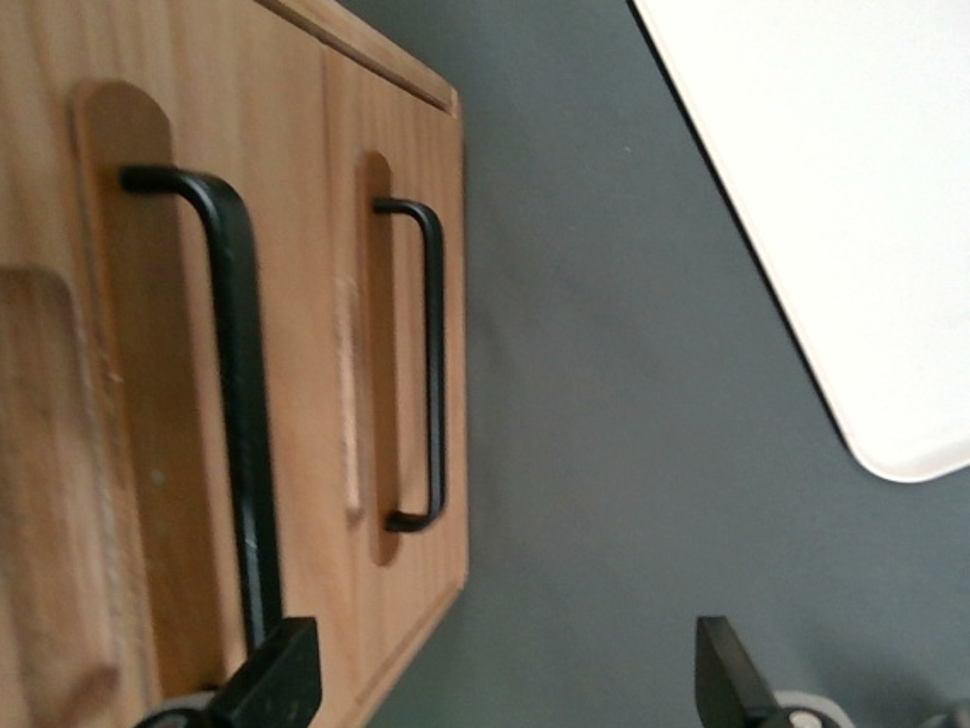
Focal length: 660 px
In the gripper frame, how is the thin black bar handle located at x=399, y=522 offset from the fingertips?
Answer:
Left by 6.5 cm, then down by 3.2 cm, then forward by 18.6 cm
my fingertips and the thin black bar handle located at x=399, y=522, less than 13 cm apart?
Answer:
No
